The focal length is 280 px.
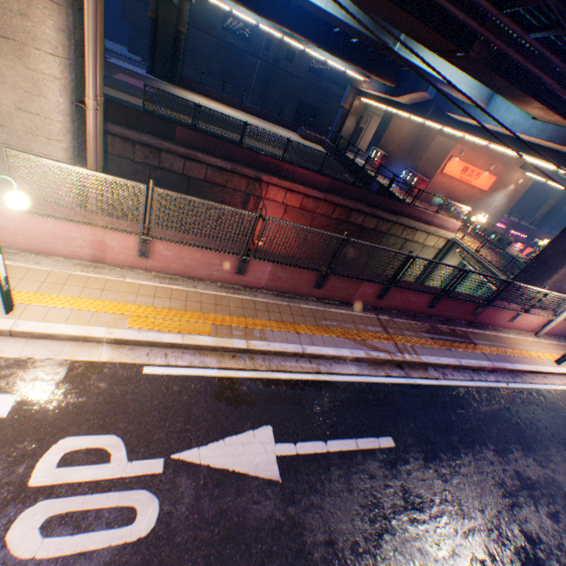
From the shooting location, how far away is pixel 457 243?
22219 millimetres

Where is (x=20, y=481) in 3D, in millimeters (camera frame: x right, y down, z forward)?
(-3286, 2488, 3547)

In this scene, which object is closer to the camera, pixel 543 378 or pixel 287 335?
pixel 287 335

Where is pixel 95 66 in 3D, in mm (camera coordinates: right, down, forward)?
(-3912, -4501, 5891)

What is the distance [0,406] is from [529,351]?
1570 cm

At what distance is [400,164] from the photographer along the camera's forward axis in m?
32.7

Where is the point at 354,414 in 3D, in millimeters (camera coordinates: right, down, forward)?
(1552, 2862, 6168)

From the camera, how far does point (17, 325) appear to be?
15.8 feet

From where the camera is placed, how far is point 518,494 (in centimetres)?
609

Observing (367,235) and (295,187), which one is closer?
(295,187)

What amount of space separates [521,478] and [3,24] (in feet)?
45.3

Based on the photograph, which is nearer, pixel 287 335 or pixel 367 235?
pixel 287 335

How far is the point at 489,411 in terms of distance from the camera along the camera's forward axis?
7.89 m

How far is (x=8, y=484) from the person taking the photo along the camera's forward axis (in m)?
3.49

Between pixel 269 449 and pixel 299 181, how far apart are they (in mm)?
15508

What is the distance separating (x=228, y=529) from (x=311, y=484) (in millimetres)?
1494

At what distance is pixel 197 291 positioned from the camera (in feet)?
23.2

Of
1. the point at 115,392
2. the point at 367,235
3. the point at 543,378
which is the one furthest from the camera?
the point at 367,235

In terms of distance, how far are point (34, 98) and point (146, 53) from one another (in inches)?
1836

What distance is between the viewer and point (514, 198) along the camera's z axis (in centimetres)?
3178

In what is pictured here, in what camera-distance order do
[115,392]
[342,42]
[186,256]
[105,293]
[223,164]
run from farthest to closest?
1. [342,42]
2. [223,164]
3. [186,256]
4. [105,293]
5. [115,392]

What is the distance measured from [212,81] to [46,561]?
48.5 meters

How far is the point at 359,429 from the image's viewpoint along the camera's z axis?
5.92 metres
